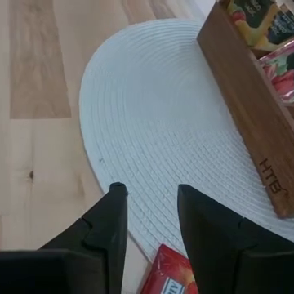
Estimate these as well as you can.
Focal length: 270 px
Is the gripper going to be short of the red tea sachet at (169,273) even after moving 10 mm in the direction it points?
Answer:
yes
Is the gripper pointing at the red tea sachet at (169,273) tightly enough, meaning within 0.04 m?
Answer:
no
